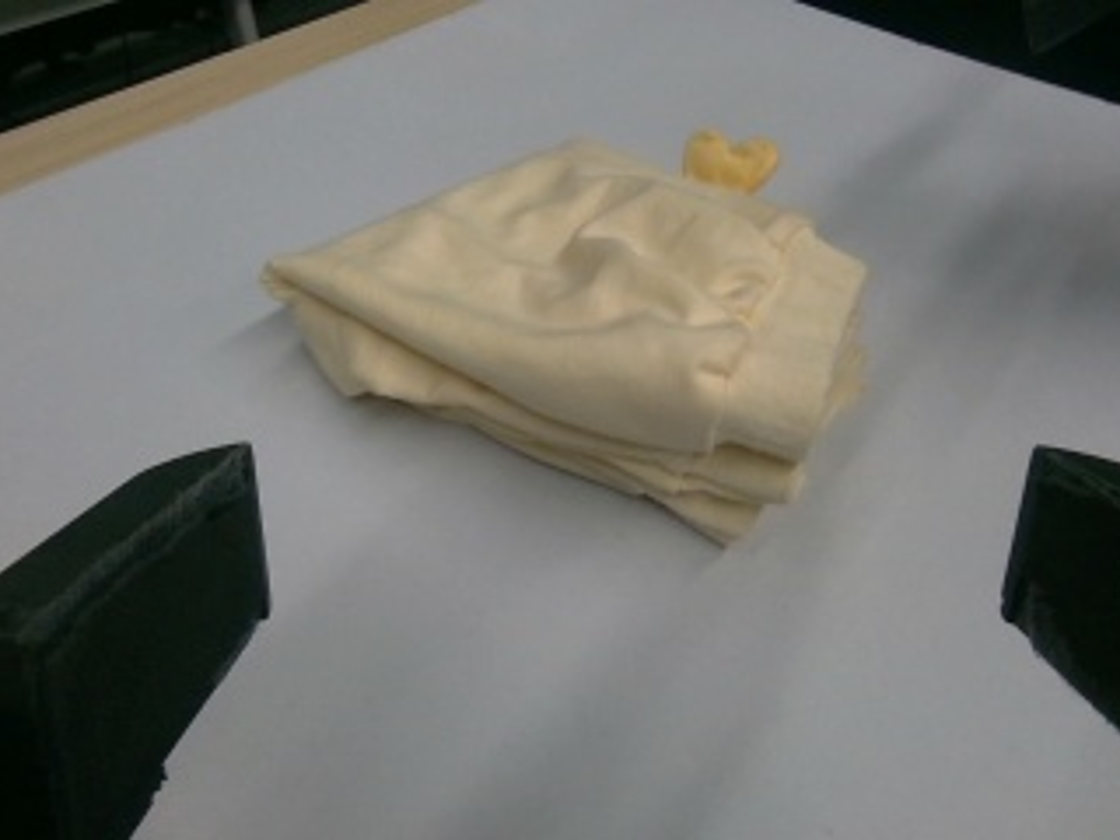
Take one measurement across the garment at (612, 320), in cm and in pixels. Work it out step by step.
True size ≈ 19.2 cm
Endpoints: (370, 224), (842, 411)
Size in pixels = √((842 - 370)² + (411 - 224)²) = 508 px
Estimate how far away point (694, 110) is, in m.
0.44
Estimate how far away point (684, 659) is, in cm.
22.8
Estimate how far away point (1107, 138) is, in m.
0.45
